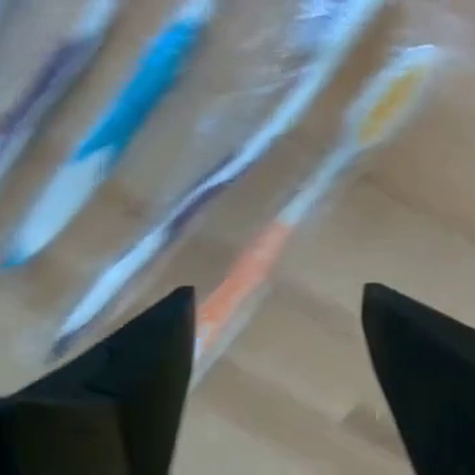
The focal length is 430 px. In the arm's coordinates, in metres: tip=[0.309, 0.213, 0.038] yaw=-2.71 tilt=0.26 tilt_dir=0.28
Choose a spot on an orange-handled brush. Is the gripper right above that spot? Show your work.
Orange-handled brush: pixel (263, 264)
Going straight down, the gripper lands at: (312, 241)
Error right in the picture ≈ -0.018 m
Error up in the picture ≈ -0.010 m
Picture right, in the arm's axes = (cos(yaw), sin(yaw)) = (cos(-2.71), sin(-2.71)) = (-0.908, -0.418)
Picture up, in the arm's axes = (-sin(yaw), cos(yaw)) = (0.418, -0.908)
Move = error right × picture right + error up × picture up = -0.018 × (-0.908, -0.418) + (-0.010) × (0.418, -0.908) = (0.012, 0.017) m
New position = tip + move = (0.309, 0.213) + (0.012, 0.017) = (0.321, 0.230) m
Length of the move = √(0.012² + 0.017²) = 0.021 m
Lined up (within 0.02 m)? 0.021 ≥ 0.02, so no
